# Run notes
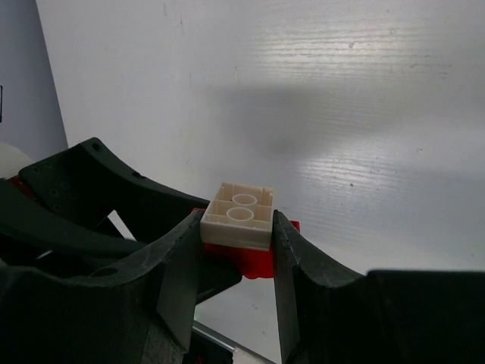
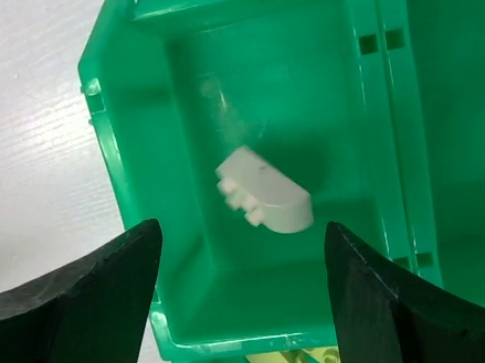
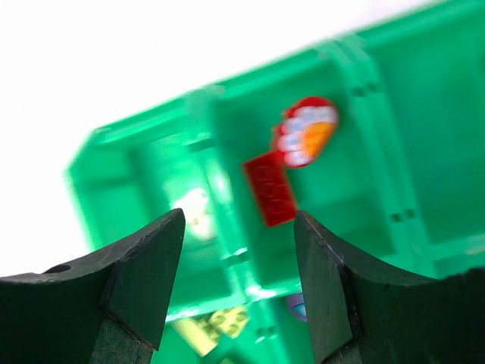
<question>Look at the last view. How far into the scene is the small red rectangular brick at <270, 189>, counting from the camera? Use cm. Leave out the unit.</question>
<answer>26.8</answer>
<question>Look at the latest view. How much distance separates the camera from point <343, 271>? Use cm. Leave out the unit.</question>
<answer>7.5</answer>
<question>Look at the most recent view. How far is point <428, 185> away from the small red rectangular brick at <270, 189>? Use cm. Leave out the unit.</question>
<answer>14.4</answer>
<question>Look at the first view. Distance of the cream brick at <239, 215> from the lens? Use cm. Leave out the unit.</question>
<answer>14.6</answer>
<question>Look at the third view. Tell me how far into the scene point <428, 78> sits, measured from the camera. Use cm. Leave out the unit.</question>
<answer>25.9</answer>
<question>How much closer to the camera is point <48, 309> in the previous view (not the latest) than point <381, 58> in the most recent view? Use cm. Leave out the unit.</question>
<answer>17.5</answer>
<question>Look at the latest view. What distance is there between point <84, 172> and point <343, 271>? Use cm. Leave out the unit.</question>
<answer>24.2</answer>
